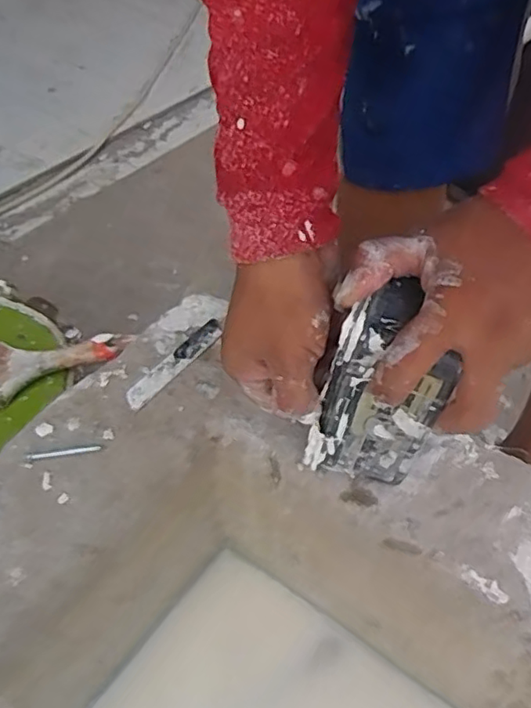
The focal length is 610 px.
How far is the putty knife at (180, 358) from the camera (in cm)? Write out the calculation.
Edge pixels: (128, 404), (221, 322)
Real size across the view ≈ 9.4 cm
Size in the image = √((221 − 128)² + (404 − 322)²) = 124 px
Depth = focal length × real size / size in the image = 610 × 9.4 / 124 = 46.2 cm
